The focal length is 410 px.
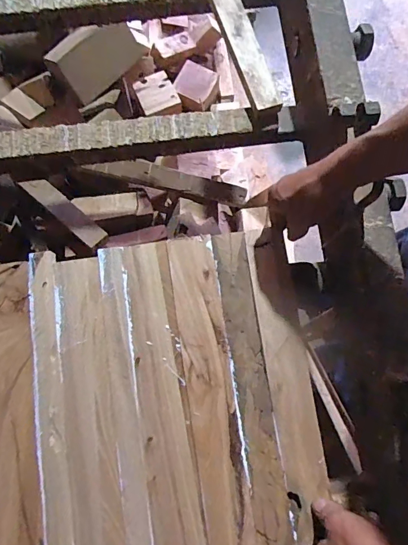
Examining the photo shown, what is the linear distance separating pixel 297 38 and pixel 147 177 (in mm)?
543

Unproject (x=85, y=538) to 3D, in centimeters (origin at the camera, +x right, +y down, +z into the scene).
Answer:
(-14.0, 31.6, 48.7)

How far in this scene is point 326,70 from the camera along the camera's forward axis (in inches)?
22.06

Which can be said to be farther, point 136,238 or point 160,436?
point 136,238

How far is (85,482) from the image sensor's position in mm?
499

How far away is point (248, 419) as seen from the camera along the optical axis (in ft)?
1.680

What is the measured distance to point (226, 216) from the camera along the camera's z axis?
50.23 inches

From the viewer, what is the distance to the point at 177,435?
0.511 meters

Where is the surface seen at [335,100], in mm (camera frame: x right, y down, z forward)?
(174, -228, 545)

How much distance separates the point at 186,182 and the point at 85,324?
645 millimetres

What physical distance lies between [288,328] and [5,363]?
0.368m

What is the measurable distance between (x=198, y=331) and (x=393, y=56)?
1.486 m

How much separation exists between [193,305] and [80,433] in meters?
0.213

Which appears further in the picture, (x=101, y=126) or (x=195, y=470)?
(x=101, y=126)

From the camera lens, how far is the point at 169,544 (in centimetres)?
48.2

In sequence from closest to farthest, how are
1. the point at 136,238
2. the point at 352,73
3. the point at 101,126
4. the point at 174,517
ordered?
the point at 174,517 → the point at 352,73 → the point at 101,126 → the point at 136,238

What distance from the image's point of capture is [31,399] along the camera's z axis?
1.703 ft

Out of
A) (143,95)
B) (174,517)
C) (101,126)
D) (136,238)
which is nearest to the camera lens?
(174,517)

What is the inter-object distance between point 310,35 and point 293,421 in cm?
52.1

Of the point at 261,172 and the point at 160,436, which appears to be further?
the point at 261,172

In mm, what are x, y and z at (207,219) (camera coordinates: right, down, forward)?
(10, -145, 1115)

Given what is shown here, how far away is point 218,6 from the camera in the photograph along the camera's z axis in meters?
0.640

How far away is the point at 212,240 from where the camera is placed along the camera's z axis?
1.840ft
